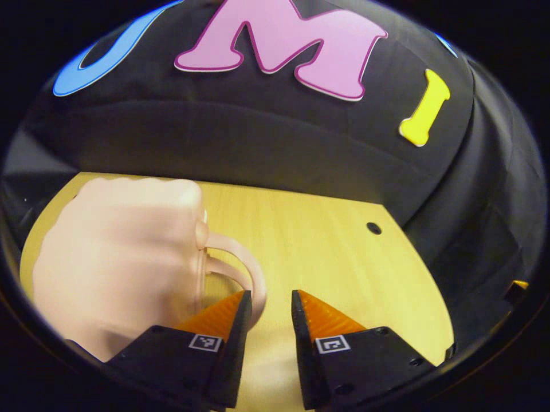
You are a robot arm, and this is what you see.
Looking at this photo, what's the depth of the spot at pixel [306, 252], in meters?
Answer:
0.437
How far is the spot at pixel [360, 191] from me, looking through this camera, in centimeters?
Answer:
52.4
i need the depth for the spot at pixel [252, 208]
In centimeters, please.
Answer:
49.0
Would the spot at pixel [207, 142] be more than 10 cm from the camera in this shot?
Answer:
Yes.
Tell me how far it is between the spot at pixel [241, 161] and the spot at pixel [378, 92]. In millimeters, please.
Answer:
363
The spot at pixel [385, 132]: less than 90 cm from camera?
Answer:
Yes.
